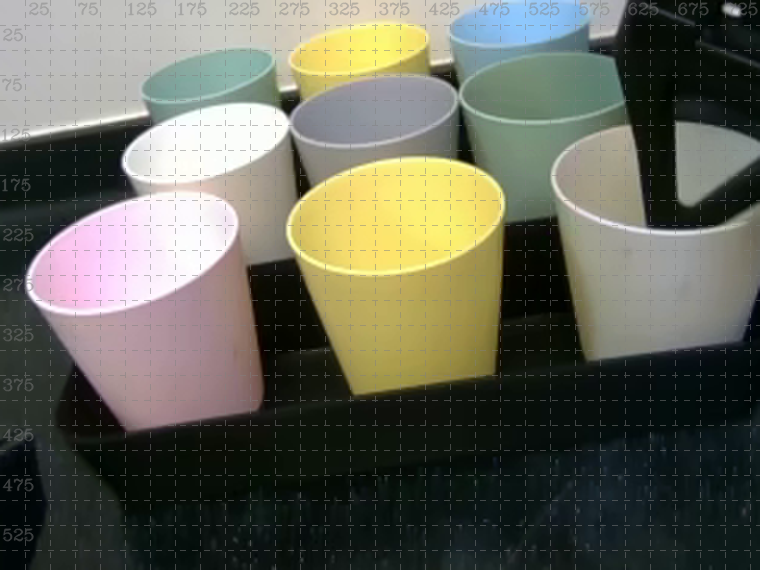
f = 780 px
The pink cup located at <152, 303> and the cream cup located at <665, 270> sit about 167 millimetres from each other.
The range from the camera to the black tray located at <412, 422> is 276 millimetres.
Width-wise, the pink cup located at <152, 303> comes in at 69 millimetres.
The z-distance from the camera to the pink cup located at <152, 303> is 255 millimetres.
